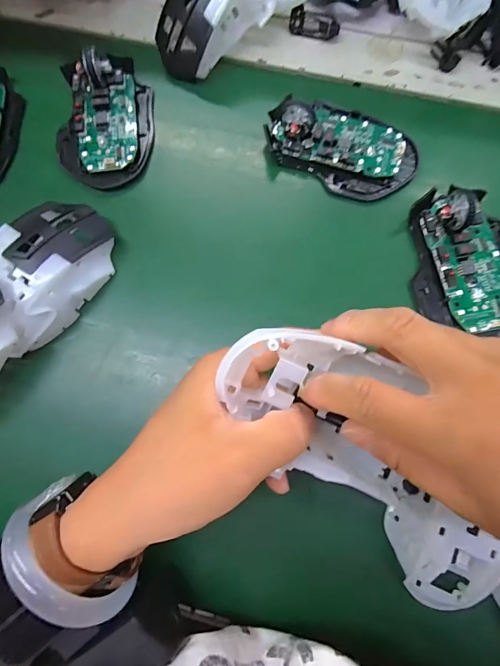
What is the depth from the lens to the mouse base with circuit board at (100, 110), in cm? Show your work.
Opposite edges: (94, 47), (94, 189)
True span parallel to the image plane ≈ 10.8 cm
Span in the image = 189 - 47 = 142 px
Focal length ≈ 360 px
Distance from the camera = focal length × true span / span in the image = 360 × 10.8 / 142 = 27.4 cm
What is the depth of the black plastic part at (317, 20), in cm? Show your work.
Opposite edges: (289, 18), (339, 27)
True span parallel to the image plane ≈ 4.2 cm
Span in the image = √((339 - 289)² + (27 - 18)²) = 51 px
Distance from the camera = focal length × true span / span in the image = 360 × 4.2 / 51 = 29.6 cm
